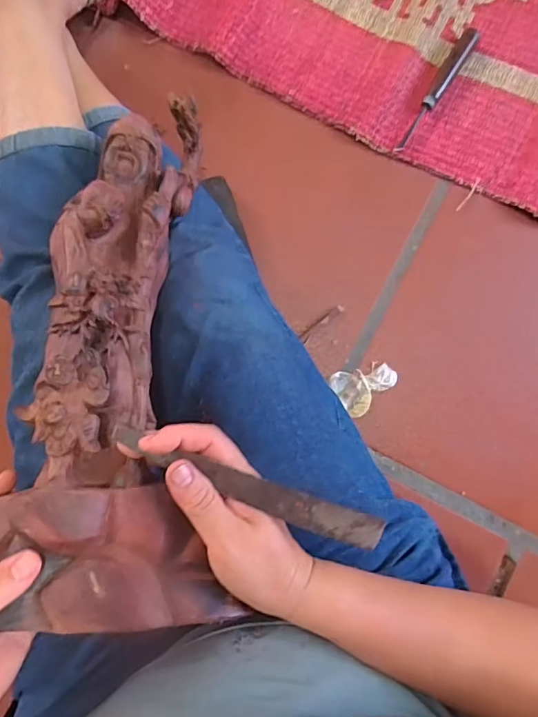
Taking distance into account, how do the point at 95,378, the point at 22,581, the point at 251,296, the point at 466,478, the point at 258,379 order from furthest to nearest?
the point at 466,478, the point at 251,296, the point at 258,379, the point at 95,378, the point at 22,581

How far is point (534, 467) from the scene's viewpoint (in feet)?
1.900

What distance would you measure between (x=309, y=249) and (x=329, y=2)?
31.1cm

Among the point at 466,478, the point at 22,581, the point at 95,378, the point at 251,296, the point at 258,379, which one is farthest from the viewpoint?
the point at 466,478

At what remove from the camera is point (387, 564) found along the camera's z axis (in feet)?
1.220

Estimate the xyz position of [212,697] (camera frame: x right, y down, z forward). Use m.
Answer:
(-0.033, 0.199, 0.285)

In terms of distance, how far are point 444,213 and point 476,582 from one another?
1.444 ft

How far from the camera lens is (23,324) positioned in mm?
408

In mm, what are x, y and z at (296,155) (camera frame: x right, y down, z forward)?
(34, -248, 591)

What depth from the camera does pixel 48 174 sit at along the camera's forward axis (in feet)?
1.445

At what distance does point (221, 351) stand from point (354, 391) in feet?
0.724

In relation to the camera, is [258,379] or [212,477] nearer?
[212,477]

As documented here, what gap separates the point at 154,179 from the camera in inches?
16.99

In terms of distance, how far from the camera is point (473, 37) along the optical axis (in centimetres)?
58.1

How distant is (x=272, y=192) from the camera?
591mm

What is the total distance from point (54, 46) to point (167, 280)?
286 millimetres

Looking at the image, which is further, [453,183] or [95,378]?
[453,183]

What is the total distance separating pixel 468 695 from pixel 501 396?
37.2cm

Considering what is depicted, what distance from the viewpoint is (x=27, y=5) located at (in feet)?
1.529

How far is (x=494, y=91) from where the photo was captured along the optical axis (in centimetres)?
59.8

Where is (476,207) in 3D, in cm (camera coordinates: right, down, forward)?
(25.3, -18.3, 59.0)

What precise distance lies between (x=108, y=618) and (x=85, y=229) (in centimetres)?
27.0

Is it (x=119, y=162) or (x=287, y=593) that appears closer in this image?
(x=287, y=593)
